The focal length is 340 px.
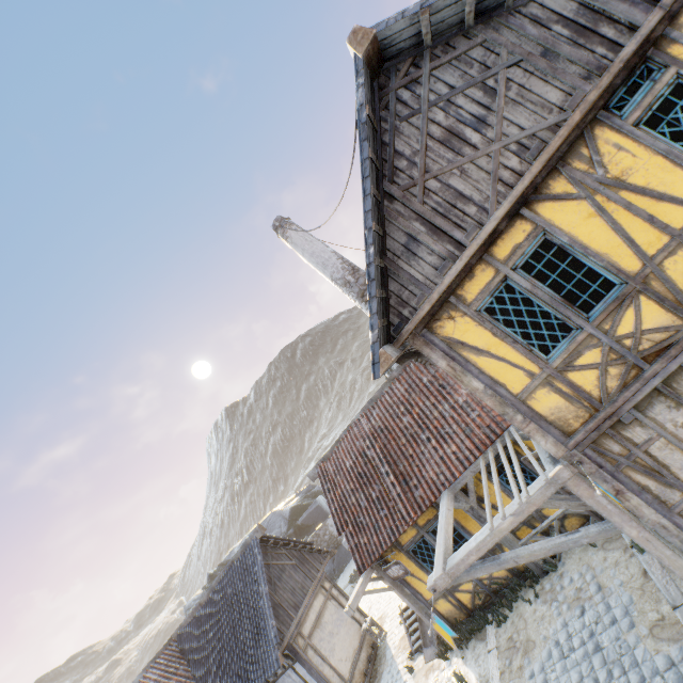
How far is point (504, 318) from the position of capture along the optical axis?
5.23m

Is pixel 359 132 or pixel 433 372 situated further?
pixel 433 372

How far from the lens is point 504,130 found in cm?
471

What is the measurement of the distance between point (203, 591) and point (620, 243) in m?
36.7

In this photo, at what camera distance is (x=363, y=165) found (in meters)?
4.75

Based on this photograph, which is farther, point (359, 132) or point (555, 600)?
point (555, 600)

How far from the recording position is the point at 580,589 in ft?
23.3

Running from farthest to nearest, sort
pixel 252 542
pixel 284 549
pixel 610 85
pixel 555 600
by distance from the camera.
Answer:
1. pixel 284 549
2. pixel 252 542
3. pixel 555 600
4. pixel 610 85

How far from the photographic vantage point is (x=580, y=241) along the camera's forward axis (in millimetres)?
4797

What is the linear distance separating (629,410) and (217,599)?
15.3 metres

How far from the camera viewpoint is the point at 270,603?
11.1 metres

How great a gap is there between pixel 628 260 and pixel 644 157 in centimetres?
132

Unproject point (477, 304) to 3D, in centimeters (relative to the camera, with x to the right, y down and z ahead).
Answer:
(211, -57, 530)

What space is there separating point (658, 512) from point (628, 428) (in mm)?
1266

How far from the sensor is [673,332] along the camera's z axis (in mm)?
4578

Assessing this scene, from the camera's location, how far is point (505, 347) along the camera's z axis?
5273 millimetres

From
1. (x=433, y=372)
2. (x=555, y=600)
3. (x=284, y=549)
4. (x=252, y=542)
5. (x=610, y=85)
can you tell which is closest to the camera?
(x=610, y=85)

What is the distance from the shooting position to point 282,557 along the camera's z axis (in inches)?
520

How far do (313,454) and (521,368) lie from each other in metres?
70.9

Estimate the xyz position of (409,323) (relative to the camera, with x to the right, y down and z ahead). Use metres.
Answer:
(1.07, -0.28, 5.41)

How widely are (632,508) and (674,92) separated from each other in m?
5.61

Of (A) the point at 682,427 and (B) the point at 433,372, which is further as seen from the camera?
(B) the point at 433,372

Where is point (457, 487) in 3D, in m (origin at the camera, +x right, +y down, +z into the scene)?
(2.90, 3.65, 8.55)
